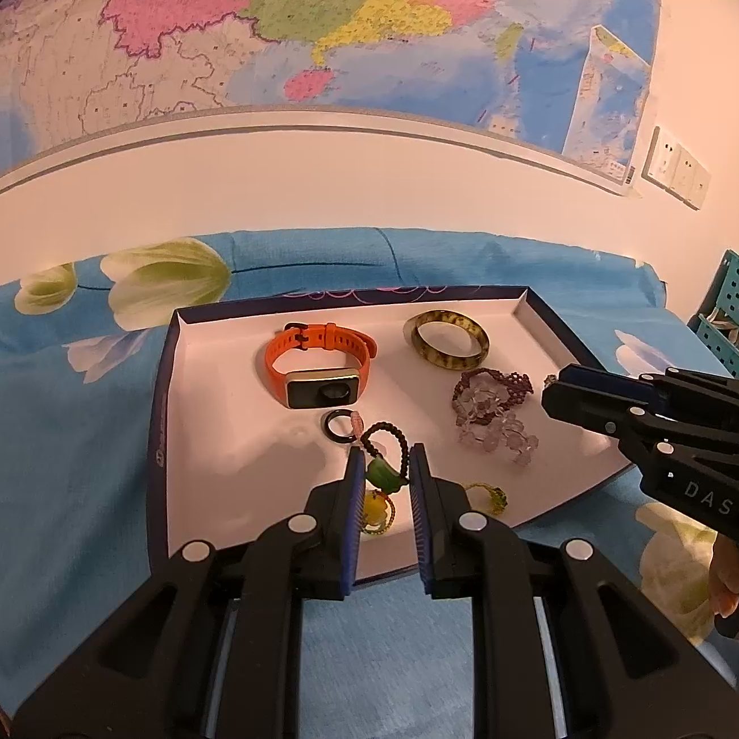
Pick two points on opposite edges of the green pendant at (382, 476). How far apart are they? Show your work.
Real span ≈ 1.4 cm
Endpoints: (368, 463), (397, 491)
Span in pixels = √((397 − 368)² + (491 − 463)²) = 40 px
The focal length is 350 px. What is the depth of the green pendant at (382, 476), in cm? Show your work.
Distance from the camera = focal length × real span ÷ span in pixels = 350 × 1.4 ÷ 40 = 12.2 cm
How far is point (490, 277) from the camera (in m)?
0.359
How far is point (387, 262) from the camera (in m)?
0.310
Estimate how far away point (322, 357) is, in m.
0.232
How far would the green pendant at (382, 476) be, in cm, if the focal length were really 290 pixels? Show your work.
Distance from the camera = focal length × real span ÷ span in pixels = 290 × 1.4 ÷ 40 = 10.2 cm
